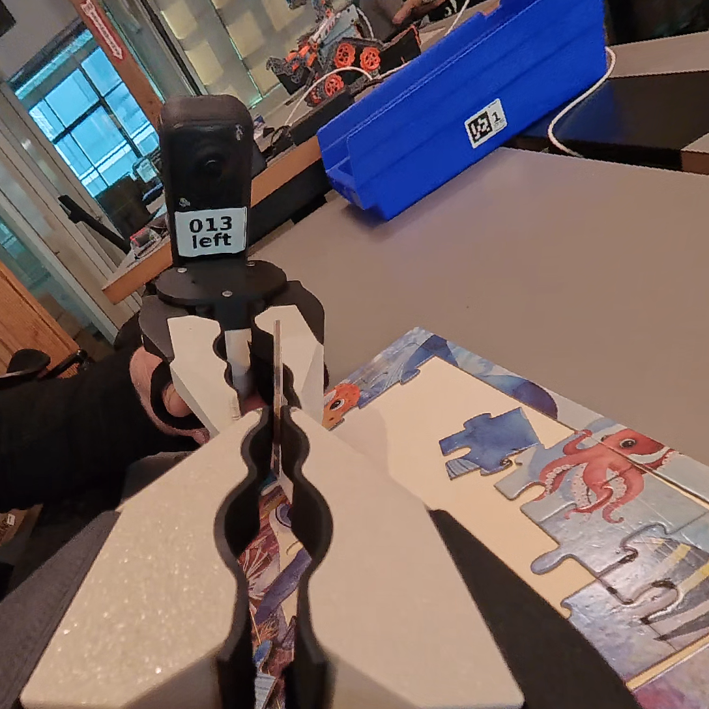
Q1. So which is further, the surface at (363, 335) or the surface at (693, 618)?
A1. the surface at (363, 335)

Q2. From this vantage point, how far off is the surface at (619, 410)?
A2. about 10.6 inches

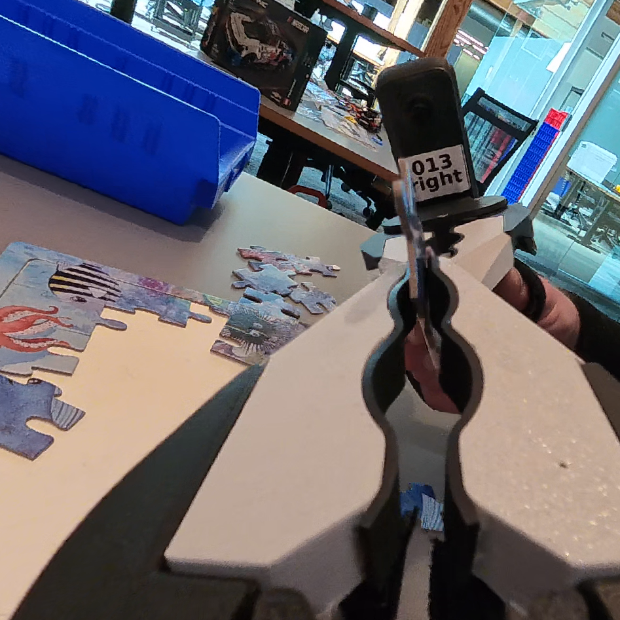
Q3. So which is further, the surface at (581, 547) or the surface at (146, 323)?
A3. the surface at (146, 323)

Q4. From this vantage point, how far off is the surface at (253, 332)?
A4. about 15.6 inches

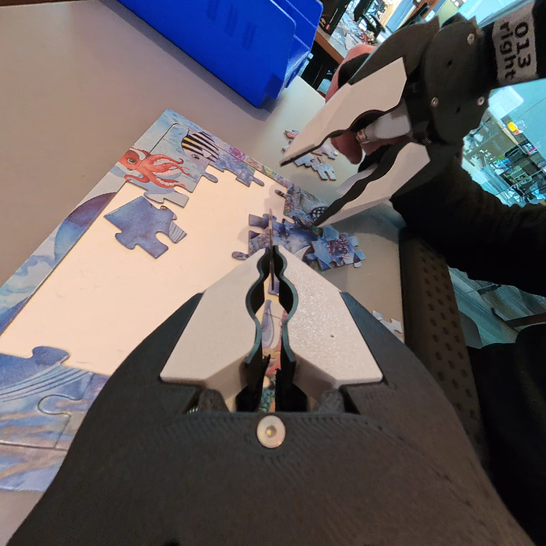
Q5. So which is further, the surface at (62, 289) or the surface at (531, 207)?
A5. the surface at (531, 207)

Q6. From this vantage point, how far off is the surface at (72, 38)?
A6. about 8.8 inches

